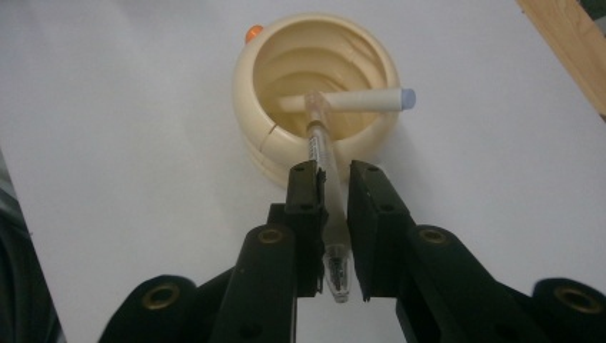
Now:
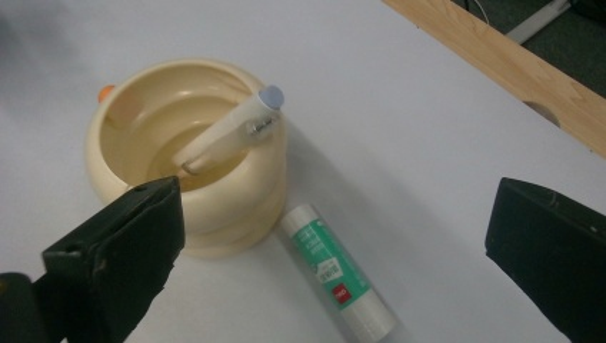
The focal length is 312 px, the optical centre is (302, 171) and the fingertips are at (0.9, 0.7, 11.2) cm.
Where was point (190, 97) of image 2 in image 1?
[316, 47]
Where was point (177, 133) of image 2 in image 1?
[293, 72]
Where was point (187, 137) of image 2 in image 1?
[306, 80]
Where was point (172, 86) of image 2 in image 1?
[306, 35]
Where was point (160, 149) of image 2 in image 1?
[276, 79]
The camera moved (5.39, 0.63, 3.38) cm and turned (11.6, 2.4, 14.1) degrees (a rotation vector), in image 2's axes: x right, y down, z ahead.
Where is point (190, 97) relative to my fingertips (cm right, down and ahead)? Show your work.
Same point in image 1: (316, 47)
Lens distortion: small
Corrected for the turn = (316, 47) rotated by (-11.6, -2.4, -14.1) degrees = (281, 117)
Parallax in x = 281 - 190 = 91 px
Pixels from centre = 281 - 302 = -21 px
Depth = (focal length × move right - pixels from centre × move ahead) / parallax = (312 × 5.39 - (-21) × 3.38) / 91 = (1681.68 - (-70.98)) / 91 = 1752.66 / 91 = 19.3 cm
Right of the camera = (x - centre x) × depth / focal length = (190 - 302) × 19.3 / 312 = -6.9 cm
Down from the camera = (y - centre y) × depth / focal length = (97 - 171) × 19.3 / 312 = -4.6 cm
Offset = (right, down, depth) - fingertips = (-6.9, -4.6, 19.3) - (0.9, 0.7, 11.2) = (-7.8, -5.3, 8.1) cm
Is that point where the fingertips would close? no
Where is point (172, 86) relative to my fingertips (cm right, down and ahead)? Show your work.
Same point in image 1: (306, 35)
Lens distortion: small
Corrected for the turn = (306, 35) rotated by (-11.6, -2.4, -14.1) degrees = (269, 109)
Parallax in x = 269 - 172 = 97 px
Pixels from centre = 269 - 302 = -33 px
Depth = (focal length × move right - pixels from centre × move ahead) / parallax = (312 × 5.39 - (-33) × 3.38) / 97 = (1681.68 - (-111.54)) / 97 = 1793.22 / 97 = 18.5 cm
Right of the camera = (x - centre x) × depth / focal length = (172 - 302) × 18.5 / 312 = -7.7 cm
Down from the camera = (y - centre y) × depth / focal length = (86 - 171) × 18.5 / 312 = -5.0 cm
Offset = (right, down, depth) - fingertips = (-7.7, -5.0, 18.5) - (0.9, 0.7, 11.2) = (-8.6, -5.7, 7.3) cm
Is that point where the fingertips would close? no
